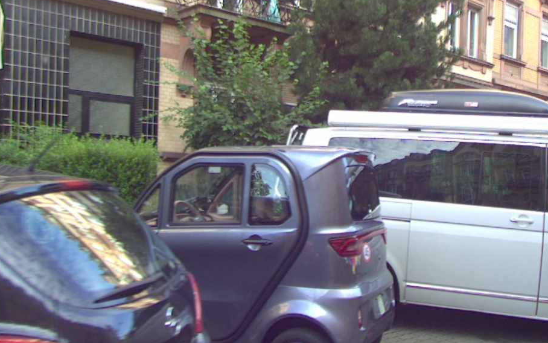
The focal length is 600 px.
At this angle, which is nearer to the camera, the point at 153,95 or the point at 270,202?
the point at 270,202

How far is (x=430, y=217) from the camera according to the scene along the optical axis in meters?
5.62

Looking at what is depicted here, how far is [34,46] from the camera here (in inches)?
422

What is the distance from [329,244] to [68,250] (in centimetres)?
184

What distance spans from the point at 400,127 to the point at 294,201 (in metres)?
2.36

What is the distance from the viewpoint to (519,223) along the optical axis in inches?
212

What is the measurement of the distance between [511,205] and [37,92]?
8455 mm

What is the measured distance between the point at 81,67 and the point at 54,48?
0.72 metres

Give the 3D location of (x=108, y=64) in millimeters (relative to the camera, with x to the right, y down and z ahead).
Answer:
(-3234, -2004, 11936)

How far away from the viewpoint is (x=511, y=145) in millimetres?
5486

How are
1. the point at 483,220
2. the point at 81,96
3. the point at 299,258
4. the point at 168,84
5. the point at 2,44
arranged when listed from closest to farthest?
the point at 299,258 < the point at 483,220 < the point at 2,44 < the point at 81,96 < the point at 168,84

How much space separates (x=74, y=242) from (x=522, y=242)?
13.7 feet

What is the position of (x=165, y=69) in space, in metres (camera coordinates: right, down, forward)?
(-2.22, -2.01, 12.44)

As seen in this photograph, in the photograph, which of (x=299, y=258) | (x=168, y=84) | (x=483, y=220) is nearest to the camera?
(x=299, y=258)

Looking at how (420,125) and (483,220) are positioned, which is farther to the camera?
(420,125)

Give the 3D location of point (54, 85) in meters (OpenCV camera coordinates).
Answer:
(-3.93, -1.48, 10.94)

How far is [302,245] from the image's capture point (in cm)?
388

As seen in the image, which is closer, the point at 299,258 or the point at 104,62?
the point at 299,258

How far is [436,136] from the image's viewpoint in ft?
18.9

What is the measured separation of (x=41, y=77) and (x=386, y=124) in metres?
7.23

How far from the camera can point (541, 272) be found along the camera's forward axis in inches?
208

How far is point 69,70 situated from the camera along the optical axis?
37.5ft

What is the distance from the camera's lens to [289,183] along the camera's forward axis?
12.7ft
